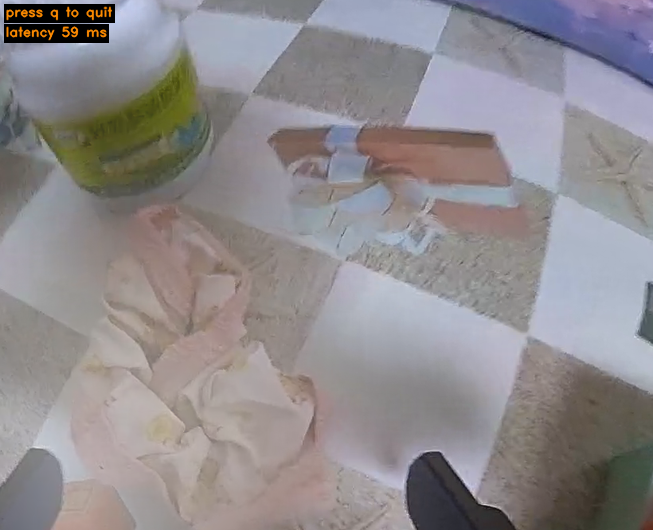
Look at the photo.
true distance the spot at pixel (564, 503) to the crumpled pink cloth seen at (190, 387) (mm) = 118
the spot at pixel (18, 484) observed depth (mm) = 73
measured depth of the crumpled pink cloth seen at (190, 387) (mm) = 120
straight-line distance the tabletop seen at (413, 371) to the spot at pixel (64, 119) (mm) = 129
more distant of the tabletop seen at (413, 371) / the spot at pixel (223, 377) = tabletop seen at (413, 371)
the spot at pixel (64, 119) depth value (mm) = 125
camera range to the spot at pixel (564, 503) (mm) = 125
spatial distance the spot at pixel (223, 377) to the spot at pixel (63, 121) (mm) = 89
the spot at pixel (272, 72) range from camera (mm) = 213
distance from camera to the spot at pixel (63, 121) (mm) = 125
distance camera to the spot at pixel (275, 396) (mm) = 123
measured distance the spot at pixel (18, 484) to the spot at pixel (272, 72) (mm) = 195
